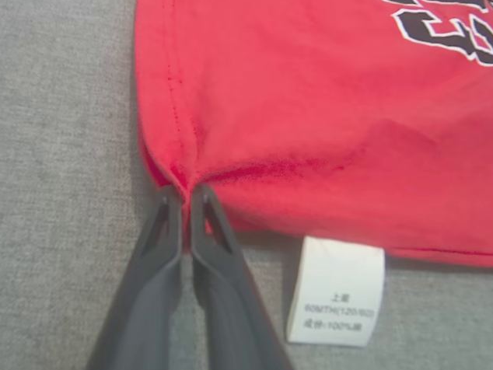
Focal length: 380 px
[INFO] camera depth of the white care label at (337, 292) (cm): 11
[INFO] the white care label at (337, 292)_width (cm): 3
